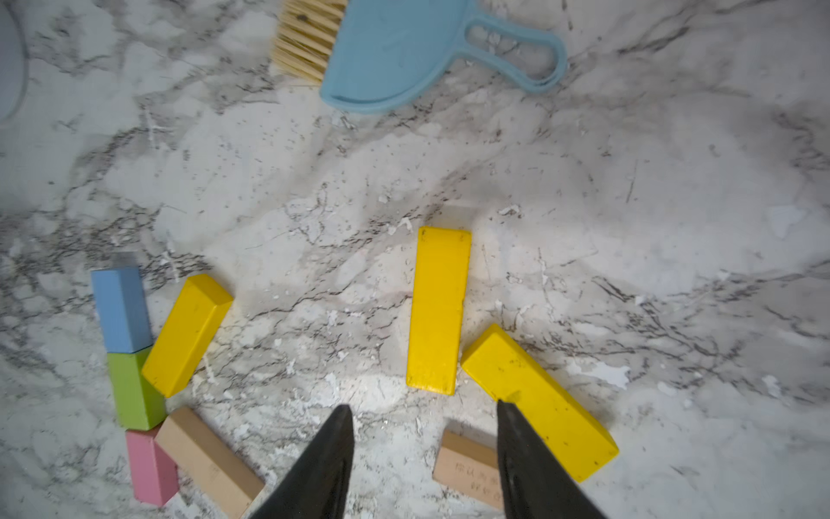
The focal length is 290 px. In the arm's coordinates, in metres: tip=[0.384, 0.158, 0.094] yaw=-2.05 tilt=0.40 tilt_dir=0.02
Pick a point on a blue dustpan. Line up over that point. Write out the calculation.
Blue dustpan: pixel (402, 40)
Going straight down, the gripper lands at: (444, 335)
Offset right in the picture ≈ -0.027 m
Offset up in the picture ≈ 0.153 m
Picture right, in the arm's axes = (cos(yaw), sin(yaw)) = (cos(-2.05), sin(-2.05)) = (-0.461, -0.887)
Picture up, in the arm's axes = (-sin(yaw), cos(yaw)) = (0.887, -0.461)
Move = offset right × picture right + offset up × picture up = -0.027 × (-0.461, -0.887) + 0.153 × (0.887, -0.461) = (0.148, -0.047) m
New position = tip + move = (0.384, 0.158) + (0.148, -0.047) = (0.532, 0.111) m
Distance to move = √(0.148² + (-0.047)²) = 0.155 m
Lined up to begin with (within 0.02 m)? 0.155 ≥ 0.02, so no
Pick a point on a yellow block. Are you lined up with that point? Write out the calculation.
Yellow block: pixel (497, 363)
Going straight down, the gripper lands at: (444, 335)
Offset right in the picture ≈ 0.030 m
Offset up in the picture ≈ -0.013 m
Picture right, in the arm's axes = (cos(yaw), sin(yaw)) = (cos(-2.05), sin(-2.05)) = (-0.461, -0.887)
Picture up, in the arm's axes = (-sin(yaw), cos(yaw)) = (0.887, -0.461)
Move = offset right × picture right + offset up × picture up = 0.030 × (-0.461, -0.887) + (-0.013) × (0.887, -0.461) = (-0.025, -0.021) m
New position = tip + move = (0.384, 0.158) + (-0.025, -0.021) = (0.359, 0.137) m
Distance to move = √((-0.025)² + (-0.021)²) = 0.033 m
Lined up (within 0.02 m)? 0.033 ≥ 0.02, so no
